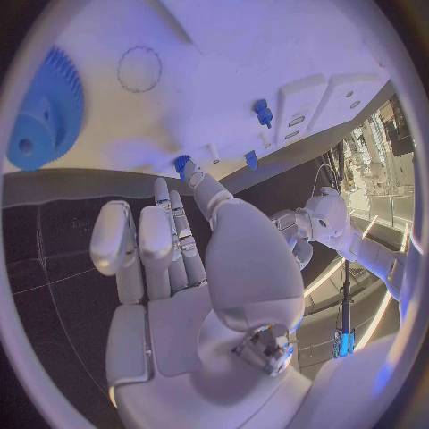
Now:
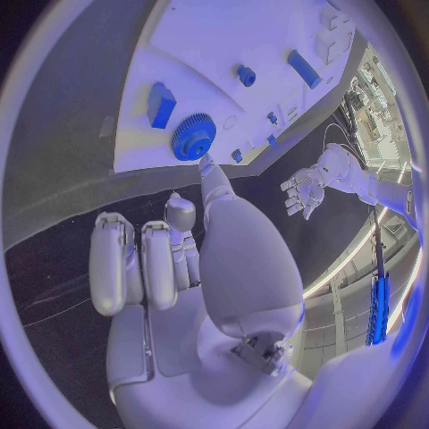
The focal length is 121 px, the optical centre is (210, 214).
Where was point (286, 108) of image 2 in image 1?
[291, 109]
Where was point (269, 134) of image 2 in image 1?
[250, 149]
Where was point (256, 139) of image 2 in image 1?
[227, 149]
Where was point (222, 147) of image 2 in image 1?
[146, 145]
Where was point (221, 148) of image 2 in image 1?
[143, 146]
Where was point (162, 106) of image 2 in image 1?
moved
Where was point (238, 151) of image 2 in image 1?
[185, 160]
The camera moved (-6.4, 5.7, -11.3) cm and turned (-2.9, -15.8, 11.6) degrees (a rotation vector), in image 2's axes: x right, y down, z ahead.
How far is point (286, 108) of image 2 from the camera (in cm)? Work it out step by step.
Match in image 1: (291, 109)
Lens distortion: too large to triangulate
Estimated depth ~ 17.4 cm
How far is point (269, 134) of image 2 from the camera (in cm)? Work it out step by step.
Match in image 1: (250, 149)
Lens distortion: too large to triangulate
Estimated depth ~ 27.0 cm
